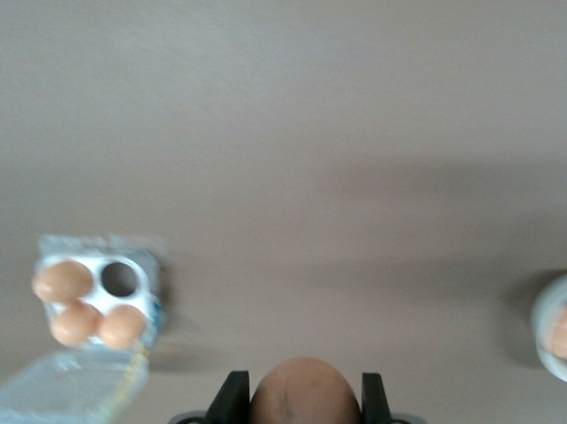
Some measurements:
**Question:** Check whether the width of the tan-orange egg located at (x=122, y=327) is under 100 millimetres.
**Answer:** Yep

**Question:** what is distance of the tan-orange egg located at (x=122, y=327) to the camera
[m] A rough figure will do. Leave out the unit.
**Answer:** 0.38

